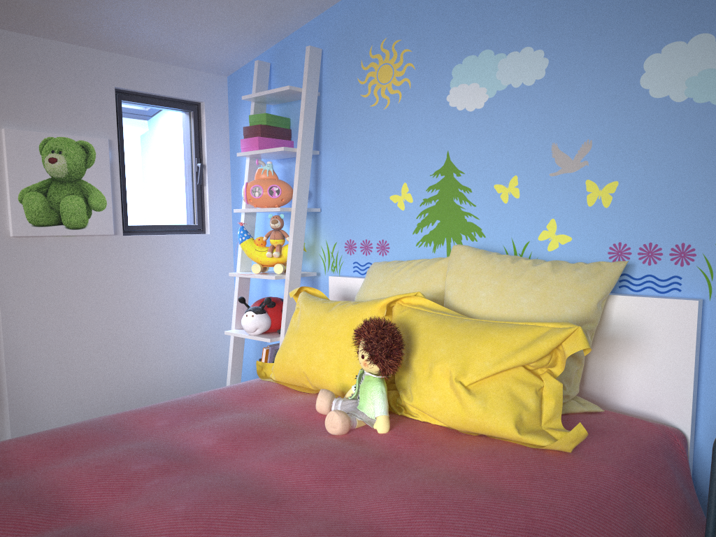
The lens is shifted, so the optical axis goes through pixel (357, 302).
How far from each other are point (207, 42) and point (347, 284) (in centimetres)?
133

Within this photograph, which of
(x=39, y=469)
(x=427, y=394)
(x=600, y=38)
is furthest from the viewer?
(x=600, y=38)

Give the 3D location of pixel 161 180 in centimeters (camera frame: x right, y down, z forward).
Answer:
(-101, -63, 317)

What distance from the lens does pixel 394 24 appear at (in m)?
2.59

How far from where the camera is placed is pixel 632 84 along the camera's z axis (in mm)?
2002

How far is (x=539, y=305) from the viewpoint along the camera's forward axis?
6.33ft

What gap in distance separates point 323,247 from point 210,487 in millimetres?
1779

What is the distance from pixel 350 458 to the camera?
4.99ft

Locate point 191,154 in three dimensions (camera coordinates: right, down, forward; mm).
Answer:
(-882, -788, 3290)

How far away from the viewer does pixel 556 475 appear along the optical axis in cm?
148

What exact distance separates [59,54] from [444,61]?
1.66 metres

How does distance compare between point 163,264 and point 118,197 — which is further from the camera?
point 163,264

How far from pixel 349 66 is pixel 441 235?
90 centimetres

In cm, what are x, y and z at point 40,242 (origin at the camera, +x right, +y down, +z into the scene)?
(-138, -26, 269)

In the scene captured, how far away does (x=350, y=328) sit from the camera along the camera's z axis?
6.70 feet

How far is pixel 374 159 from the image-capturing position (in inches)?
108

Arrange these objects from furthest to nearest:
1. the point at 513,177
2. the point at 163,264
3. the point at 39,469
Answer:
the point at 163,264 → the point at 513,177 → the point at 39,469

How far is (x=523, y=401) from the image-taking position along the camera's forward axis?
165cm

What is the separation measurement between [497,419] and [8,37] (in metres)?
2.45

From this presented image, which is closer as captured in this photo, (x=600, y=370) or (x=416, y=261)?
(x=600, y=370)

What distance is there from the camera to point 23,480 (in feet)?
4.74

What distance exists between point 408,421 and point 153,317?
1807mm

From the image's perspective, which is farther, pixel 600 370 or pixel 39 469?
pixel 600 370
